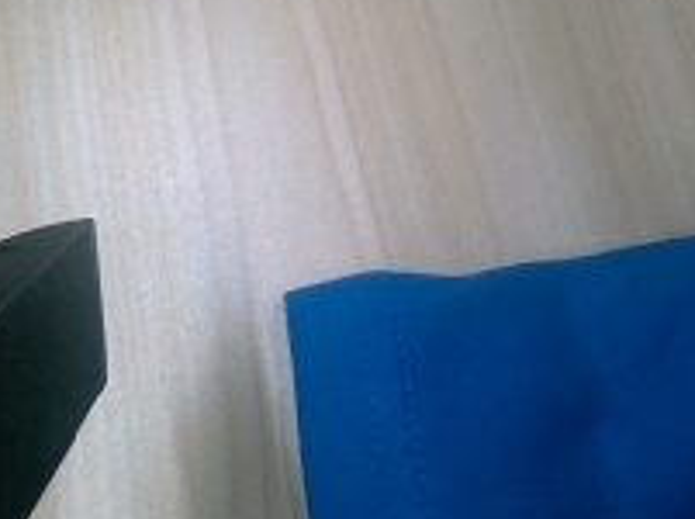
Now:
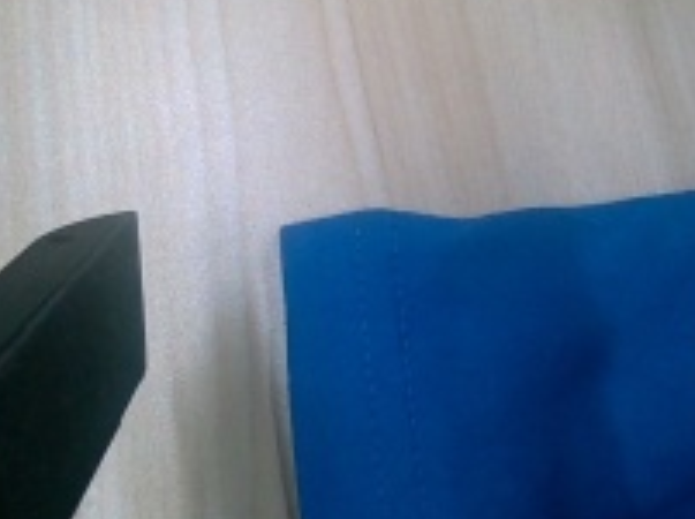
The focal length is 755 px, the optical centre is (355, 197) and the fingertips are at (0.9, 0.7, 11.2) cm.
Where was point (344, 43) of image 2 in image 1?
[336, 112]
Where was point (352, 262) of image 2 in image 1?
[355, 323]
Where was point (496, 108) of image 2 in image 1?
[485, 166]
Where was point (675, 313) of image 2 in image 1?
[672, 356]
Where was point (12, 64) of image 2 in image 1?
[19, 146]
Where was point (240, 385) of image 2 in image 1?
[252, 450]
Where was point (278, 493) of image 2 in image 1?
out of view
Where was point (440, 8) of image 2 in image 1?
[427, 74]
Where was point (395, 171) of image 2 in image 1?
[392, 232]
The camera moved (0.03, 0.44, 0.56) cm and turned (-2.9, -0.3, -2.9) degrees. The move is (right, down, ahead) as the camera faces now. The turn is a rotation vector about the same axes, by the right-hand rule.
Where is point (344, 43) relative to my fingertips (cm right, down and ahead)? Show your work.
Match in image 1: (336, 112)
Lens distortion: small
Corrected for the turn = (336, 112) rotated by (2.9, 0.3, 2.9) degrees = (345, 72)
Disparity in y = 72 - 43 = 29 px
Pixels from centre = 72 - 197 = -125 px
Depth = (focal length * move down - pixels from centre * move ahead) / disparity = (755 * 0.44 - (-125) * 0.56) / 29 = (332.2 - (-70)) / 29 = 402.2 / 29 = 13.9 cm
Right of the camera = (x - centre x) * depth / focal length = (344 - 355) * 13.9 / 755 = -0.2 cm
Down from the camera = (y - centre y) * depth / focal length = (43 - 197) * 13.9 / 755 = -2.8 cm
Offset = (right, down, depth) - fingertips = (-0.2, -2.8, 13.9) - (0.9, 0.7, 11.2) = (-1.1, -3.5, 2.7) cm
Between the fingers? no
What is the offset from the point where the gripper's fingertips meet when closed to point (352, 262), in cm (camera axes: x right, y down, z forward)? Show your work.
Match in image 1: (355, 323)
Lens distortion: small
Corrected for the turn = (355, 323) rotated by (2.9, 0.3, 2.9) degrees = (354, 284)
Disparity in y = 284 - 262 = 22 px
Pixels from centre = 284 - 197 = 87 px
Depth = (focal length * move down - pixels from centre * move ahead) / disparity = (755 * 0.44 - 87 * 0.56) / 22 = (332.2 - 48.72) / 22 = 283.48 / 22 = 12.9 cm
Right of the camera = (x - centre x) * depth / focal length = (352 - 355) * 12.9 / 755 = -0.1 cm
Down from the camera = (y - centre y) * depth / focal length = (262 - 197) * 12.9 / 755 = 1.1 cm
Offset = (right, down, depth) - fingertips = (-0.1, 1.1, 12.9) - (0.9, 0.7, 11.2) = (-1.0, 0.4, 1.7) cm
Between the fingers? maybe
